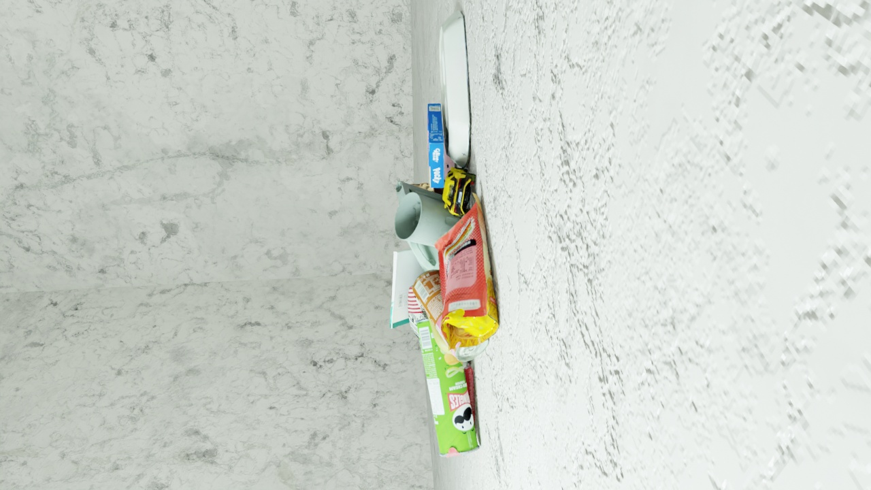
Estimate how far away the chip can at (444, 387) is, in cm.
108.8
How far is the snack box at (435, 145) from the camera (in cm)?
107.5
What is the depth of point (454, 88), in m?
1.049
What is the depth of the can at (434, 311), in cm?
94.8
